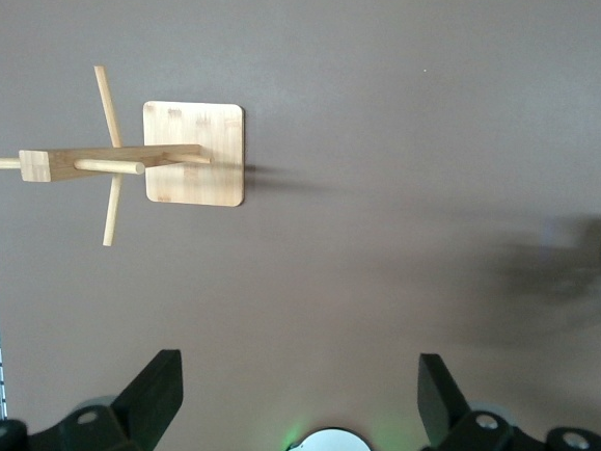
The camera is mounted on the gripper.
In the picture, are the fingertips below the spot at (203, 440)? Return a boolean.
false
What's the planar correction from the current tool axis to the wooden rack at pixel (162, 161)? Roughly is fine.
left 8 in, then up 4 in
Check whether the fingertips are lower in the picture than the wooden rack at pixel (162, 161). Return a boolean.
true
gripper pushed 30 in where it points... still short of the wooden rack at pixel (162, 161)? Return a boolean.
false
